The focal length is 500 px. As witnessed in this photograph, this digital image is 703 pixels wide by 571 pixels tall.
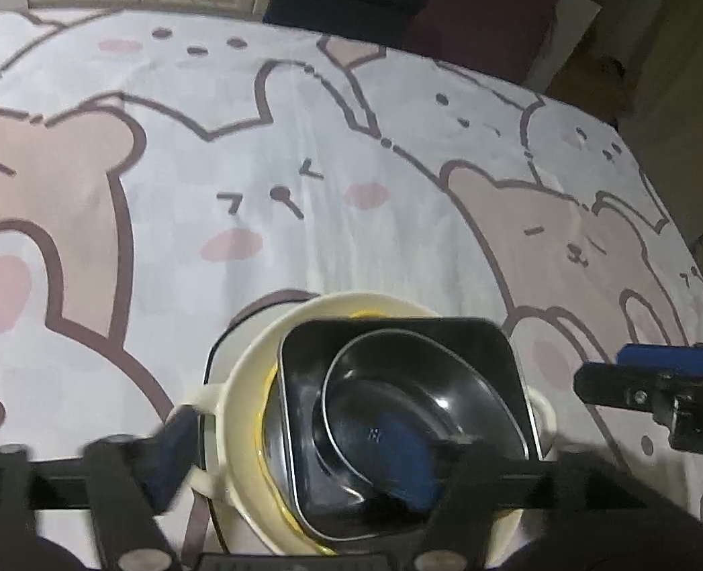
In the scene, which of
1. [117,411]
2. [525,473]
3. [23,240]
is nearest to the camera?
[525,473]

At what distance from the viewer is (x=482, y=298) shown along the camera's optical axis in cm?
42.9

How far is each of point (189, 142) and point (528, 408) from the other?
0.34 m

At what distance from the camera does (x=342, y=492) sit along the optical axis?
0.671ft

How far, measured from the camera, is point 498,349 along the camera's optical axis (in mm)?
268

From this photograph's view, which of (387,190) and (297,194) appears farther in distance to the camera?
(387,190)

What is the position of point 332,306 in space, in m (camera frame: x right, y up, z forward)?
(-0.011, -0.012, 0.290)

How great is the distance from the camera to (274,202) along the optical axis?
0.41m

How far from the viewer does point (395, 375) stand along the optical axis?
255 millimetres

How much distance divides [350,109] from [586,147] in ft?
1.34

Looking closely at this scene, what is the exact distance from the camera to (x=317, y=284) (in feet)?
1.23

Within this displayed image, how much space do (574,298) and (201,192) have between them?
1.220 feet

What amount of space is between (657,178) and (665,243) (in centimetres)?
243.2

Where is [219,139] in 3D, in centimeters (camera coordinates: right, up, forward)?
(-11.5, 13.2, 42.6)

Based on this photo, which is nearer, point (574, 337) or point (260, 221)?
point (260, 221)

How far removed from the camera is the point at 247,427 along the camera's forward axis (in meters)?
0.24

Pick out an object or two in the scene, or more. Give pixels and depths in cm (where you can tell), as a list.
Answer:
- bear-print sheet [187, 187]: 38.3 cm
- cream bowl [244, 415]: 24.1 cm
- black square dish [489, 348]: 26.7 cm
- round black bowl [395, 415]

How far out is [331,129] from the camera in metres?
0.48
